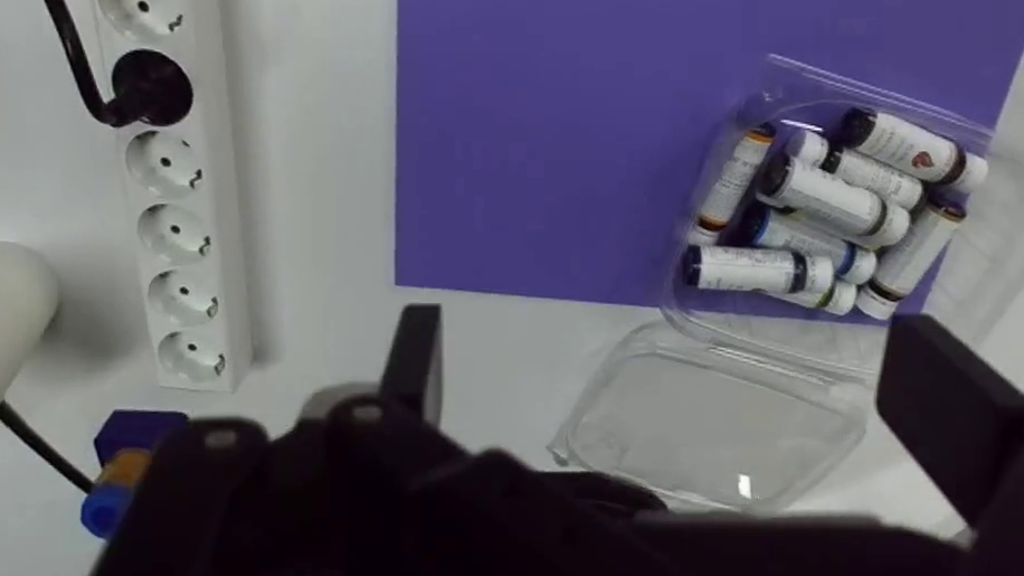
How wide do my fingers need to spread to hold the black plug? Give it in millimetres. -> 37
